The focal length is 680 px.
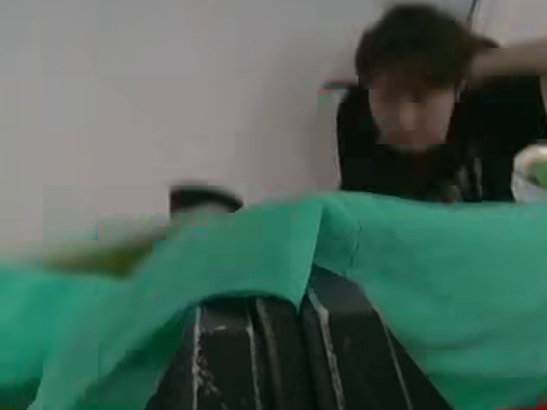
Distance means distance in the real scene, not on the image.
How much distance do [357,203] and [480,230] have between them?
1.14 inches

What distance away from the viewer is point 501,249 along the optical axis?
0.430 ft

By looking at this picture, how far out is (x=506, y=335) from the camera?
0.128 m

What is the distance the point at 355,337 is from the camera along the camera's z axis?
2.86 inches

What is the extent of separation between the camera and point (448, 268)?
12.3 cm

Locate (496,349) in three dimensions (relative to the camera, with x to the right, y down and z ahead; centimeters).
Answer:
(4.1, 2.7, 12.8)

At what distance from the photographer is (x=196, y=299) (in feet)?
0.287

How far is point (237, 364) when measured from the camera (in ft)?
0.225

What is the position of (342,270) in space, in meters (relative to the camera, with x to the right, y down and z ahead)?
(0.011, 0.011, 0.110)

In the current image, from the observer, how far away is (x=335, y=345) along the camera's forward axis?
7.1 centimetres

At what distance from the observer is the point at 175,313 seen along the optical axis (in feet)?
0.296

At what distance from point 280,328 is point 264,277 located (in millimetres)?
12

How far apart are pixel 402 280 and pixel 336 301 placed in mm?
40

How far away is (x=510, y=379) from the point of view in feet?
0.433

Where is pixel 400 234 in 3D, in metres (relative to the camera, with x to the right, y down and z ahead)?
(0.021, 0.005, 0.118)
